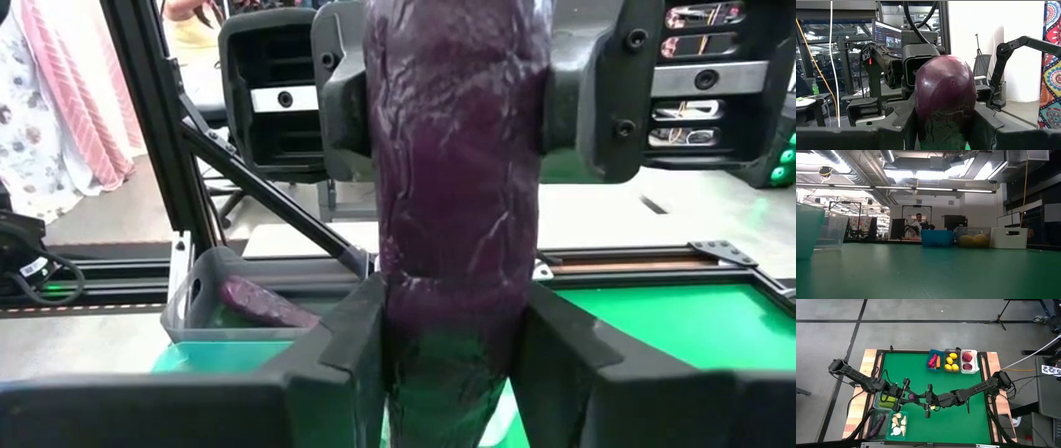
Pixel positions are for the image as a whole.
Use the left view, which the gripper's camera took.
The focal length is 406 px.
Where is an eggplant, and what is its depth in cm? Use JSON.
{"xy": [454, 224], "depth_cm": 7.8}
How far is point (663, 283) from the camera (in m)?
0.555
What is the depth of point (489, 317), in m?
0.084
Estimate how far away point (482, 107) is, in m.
0.072
